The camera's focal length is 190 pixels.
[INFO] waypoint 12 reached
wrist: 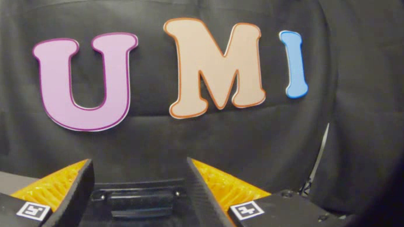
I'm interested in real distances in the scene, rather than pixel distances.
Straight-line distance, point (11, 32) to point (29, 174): 0.543 meters.
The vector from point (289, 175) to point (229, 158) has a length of 0.381 meters.
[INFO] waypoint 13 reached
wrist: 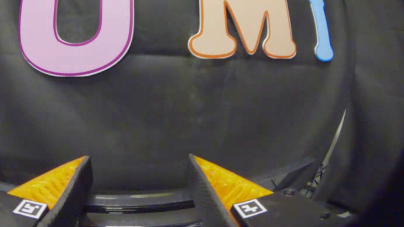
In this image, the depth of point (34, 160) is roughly 0.321 meters.
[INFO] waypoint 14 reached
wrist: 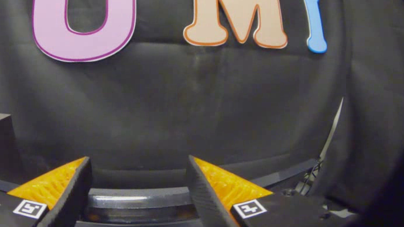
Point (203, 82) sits 0.438 meters from the camera.
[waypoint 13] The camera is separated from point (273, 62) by 0.431 meters.
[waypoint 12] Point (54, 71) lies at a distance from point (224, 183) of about 0.523 meters.
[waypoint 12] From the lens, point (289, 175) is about 0.745 meters away.
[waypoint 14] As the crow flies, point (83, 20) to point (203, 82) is 0.321 meters.
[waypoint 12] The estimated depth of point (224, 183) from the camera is 0.115 meters.
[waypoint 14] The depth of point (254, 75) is 0.478 meters.
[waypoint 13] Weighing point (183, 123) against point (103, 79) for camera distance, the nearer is point (103, 79).
